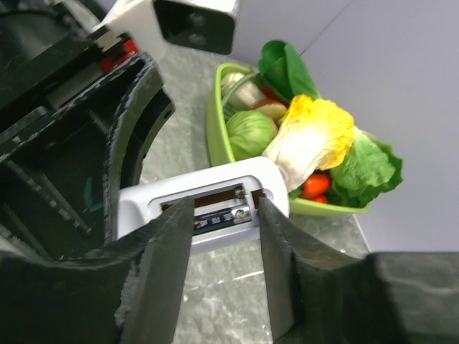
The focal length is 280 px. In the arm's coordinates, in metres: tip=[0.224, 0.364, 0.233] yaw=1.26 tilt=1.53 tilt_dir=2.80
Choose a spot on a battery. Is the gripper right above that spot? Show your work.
Battery: pixel (225, 218)
Where the gripper would land: (223, 206)
Error right in the image ≈ 0.003 m
Error up in the image ≈ -0.005 m
Image right, in the arm's axes = (cos(yaw), sin(yaw)) = (cos(1.26), sin(1.26)) = (0.306, 0.952)
Image up, in the arm's axes = (-sin(yaw), cos(yaw)) = (-0.952, 0.306)
Move = error right × image right + error up × image up = 0.003 × (0.306, 0.952) + (-0.005) × (-0.952, 0.306) = (0.006, 0.001) m
New position = tip + move = (0.224, 0.364) + (0.006, 0.001) = (0.230, 0.365) m
Distance to move = √(0.006² + 0.001²) = 0.006 m
Lined up (within 0.02 m)? 0.006 < 0.02, so yes
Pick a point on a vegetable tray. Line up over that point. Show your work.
Vegetable tray: pixel (220, 152)
Where the gripper would land: (223, 206)
Error right in the image ≈ 0.089 m
Error up in the image ≈ 0.201 m
Image right, in the arm's axes = (cos(yaw), sin(yaw)) = (cos(1.26), sin(1.26)) = (0.306, 0.952)
Image up, in the arm's axes = (-sin(yaw), cos(yaw)) = (-0.952, 0.306)
Move = error right × image right + error up × image up = 0.089 × (0.306, 0.952) + 0.201 × (-0.952, 0.306) = (-0.164, 0.146) m
New position = tip + move = (0.224, 0.364) + (-0.164, 0.146) = (0.060, 0.510) m
Distance to move = √((-0.164)² + 0.146²) = 0.220 m
Lined up to begin with (within 0.02 m)? 0.220 ≥ 0.02, so no
